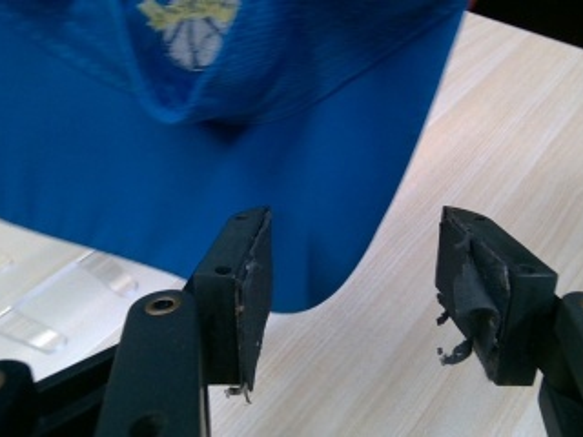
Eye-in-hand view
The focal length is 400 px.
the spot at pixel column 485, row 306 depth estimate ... 7.9 centimetres
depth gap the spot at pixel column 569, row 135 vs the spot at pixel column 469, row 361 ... 9.7 centimetres
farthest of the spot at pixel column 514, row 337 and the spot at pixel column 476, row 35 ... The spot at pixel column 476, row 35
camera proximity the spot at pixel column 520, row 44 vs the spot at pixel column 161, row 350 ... The spot at pixel column 161, row 350
